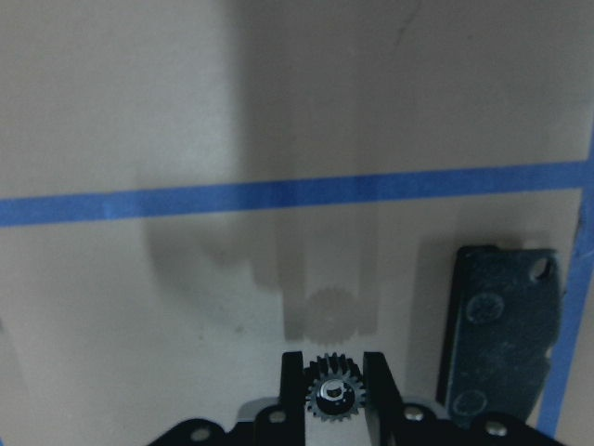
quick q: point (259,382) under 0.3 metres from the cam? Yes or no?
yes
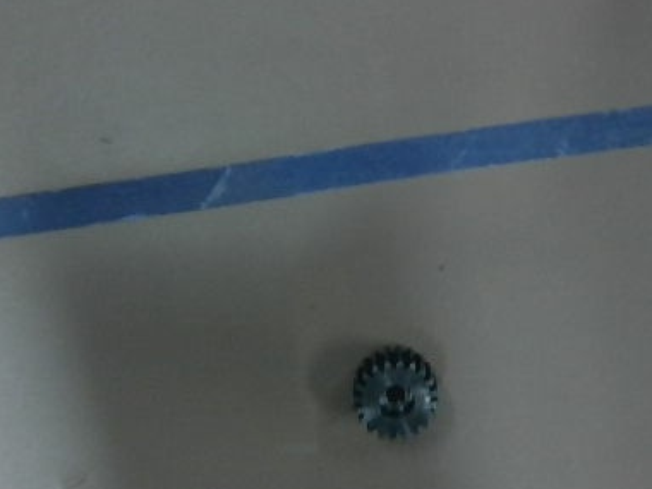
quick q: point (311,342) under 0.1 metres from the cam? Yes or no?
no
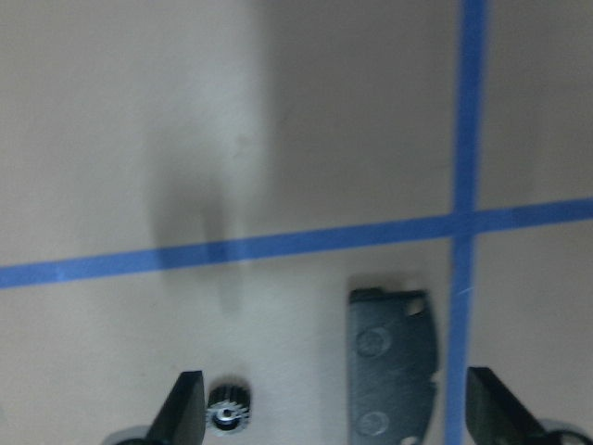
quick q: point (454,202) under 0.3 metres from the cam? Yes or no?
yes
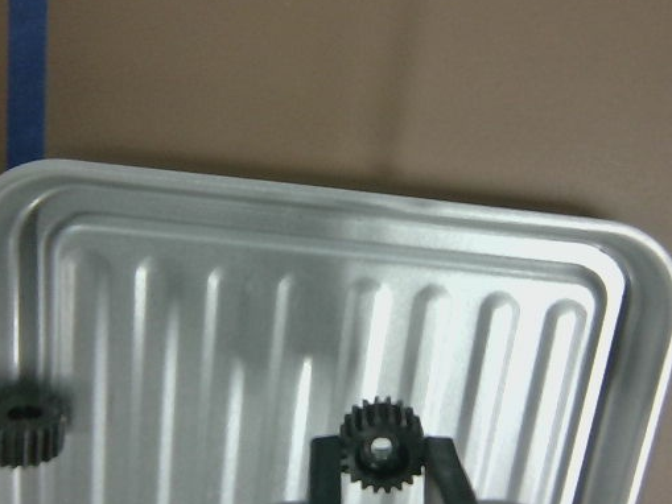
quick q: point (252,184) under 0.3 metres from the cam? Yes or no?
yes
